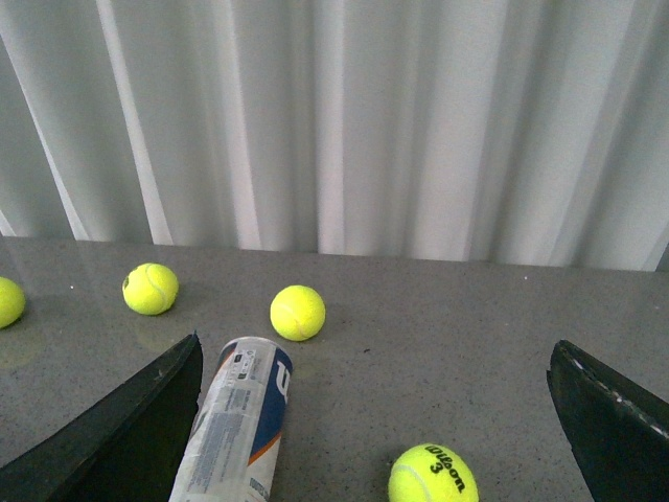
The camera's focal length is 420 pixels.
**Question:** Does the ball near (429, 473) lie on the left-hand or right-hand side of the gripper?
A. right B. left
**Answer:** A

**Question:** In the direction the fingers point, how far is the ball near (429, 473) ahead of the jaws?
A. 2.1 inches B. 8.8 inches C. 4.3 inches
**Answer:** C

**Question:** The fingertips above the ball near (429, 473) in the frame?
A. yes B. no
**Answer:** A

